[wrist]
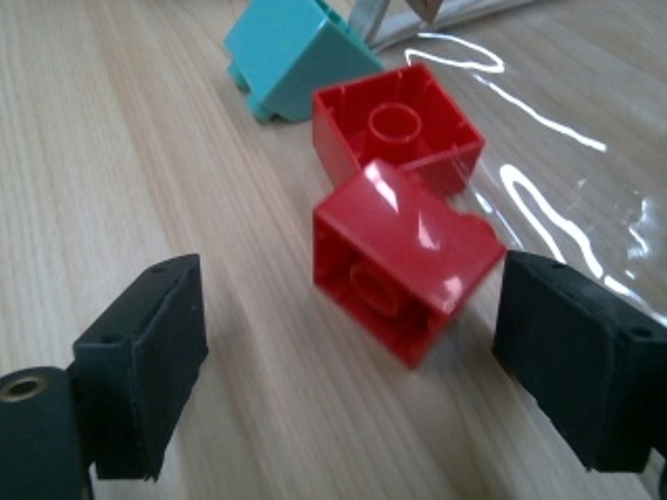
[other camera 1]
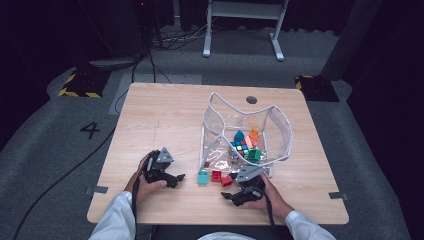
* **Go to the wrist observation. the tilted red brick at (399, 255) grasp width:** 32 millimeters
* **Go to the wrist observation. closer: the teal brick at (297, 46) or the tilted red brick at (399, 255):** the tilted red brick
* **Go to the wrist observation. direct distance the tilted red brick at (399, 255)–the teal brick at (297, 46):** 69 millimeters
